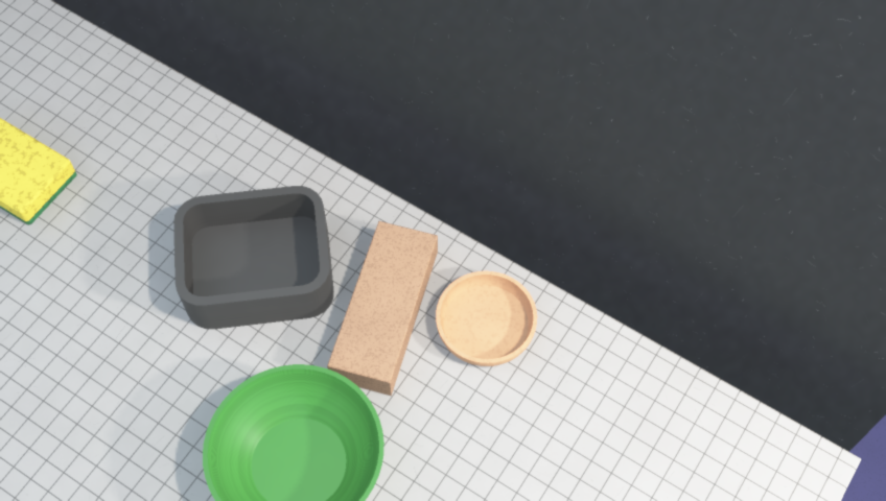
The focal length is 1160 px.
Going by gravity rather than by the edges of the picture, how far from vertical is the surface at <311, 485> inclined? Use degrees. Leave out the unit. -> 90
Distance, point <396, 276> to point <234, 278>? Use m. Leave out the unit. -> 0.136
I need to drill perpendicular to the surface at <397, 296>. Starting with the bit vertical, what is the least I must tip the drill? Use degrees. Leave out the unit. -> 0
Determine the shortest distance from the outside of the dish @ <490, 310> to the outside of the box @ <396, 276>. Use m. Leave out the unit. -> 0.015
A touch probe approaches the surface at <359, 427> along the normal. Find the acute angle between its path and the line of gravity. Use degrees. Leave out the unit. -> 51
